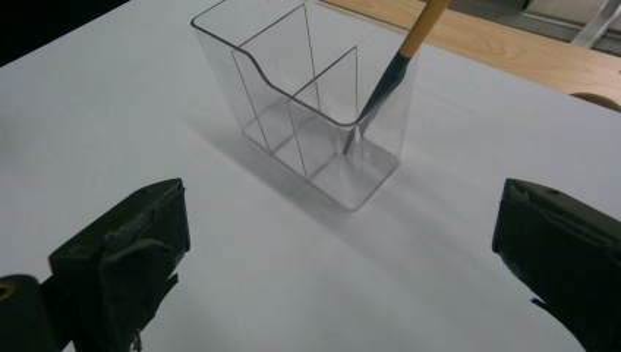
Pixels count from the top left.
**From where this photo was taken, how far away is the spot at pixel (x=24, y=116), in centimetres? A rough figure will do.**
About 33 centimetres

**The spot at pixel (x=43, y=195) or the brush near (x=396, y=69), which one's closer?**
The brush near (x=396, y=69)

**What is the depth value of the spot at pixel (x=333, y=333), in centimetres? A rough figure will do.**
About 18 centimetres

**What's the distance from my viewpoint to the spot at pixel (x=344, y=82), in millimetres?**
About 208 millimetres

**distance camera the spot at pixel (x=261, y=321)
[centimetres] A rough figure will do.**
About 19 centimetres

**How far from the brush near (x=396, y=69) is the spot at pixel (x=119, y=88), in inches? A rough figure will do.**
About 12 inches

